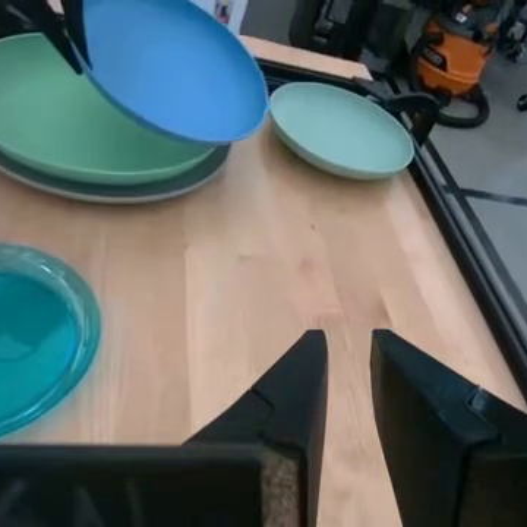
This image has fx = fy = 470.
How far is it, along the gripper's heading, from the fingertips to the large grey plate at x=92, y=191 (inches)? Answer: Approx. 12.1 in.
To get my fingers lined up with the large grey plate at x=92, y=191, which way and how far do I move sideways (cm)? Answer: Around 19.1 cm left.
